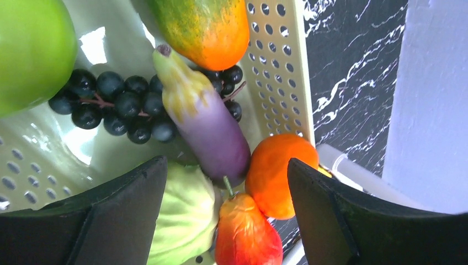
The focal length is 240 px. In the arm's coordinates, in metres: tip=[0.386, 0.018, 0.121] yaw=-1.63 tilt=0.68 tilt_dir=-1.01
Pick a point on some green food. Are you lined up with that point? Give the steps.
Green food: at (187, 219)
Spot straight below the gripper: (204, 143)
Gap right in the picture ≈ -0.023 m
Gap up in the picture ≈ -0.051 m
Picture right, in the arm's axes = (cos(yaw), sin(yaw)) = (cos(-1.63), sin(-1.63)) = (-0.059, -0.998)
Picture up, in the arm's axes = (-sin(yaw), cos(yaw)) = (0.998, -0.059)
Move = gap right * picture right + gap up * picture up = -0.023 * (-0.059, -0.998) + (-0.051) * (0.998, -0.059) = (-0.050, 0.026) m
Target = tip + move = (0.386, 0.018) + (-0.050, 0.026) = (0.336, 0.044) m
Distance to move = sqrt((-0.050)^2 + 0.026^2) = 0.056 m
Lined up (within 0.02 m)? 0.056 >= 0.02, so no
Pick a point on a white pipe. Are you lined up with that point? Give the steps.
White pipe: at (334, 160)
Spot straight below the gripper: (204, 143)
Gap right in the picture ≈ 0.234 m
Gap up in the picture ≈ -0.121 m
Picture right, in the arm's axes = (cos(yaw), sin(yaw)) = (cos(-1.63), sin(-1.63)) = (-0.059, -0.998)
Picture up, in the arm's axes = (-sin(yaw), cos(yaw)) = (0.998, -0.059)
Move = gap right * picture right + gap up * picture up = 0.234 * (-0.059, -0.998) + (-0.121) * (0.998, -0.059) = (-0.135, -0.226) m
Target = tip + move = (0.386, 0.018) + (-0.135, -0.226) = (0.251, -0.208) m
Distance to move = sqrt((-0.135)^2 + (-0.226)^2) = 0.263 m
Lined up (within 0.02 m)? 0.263 >= 0.02, so no
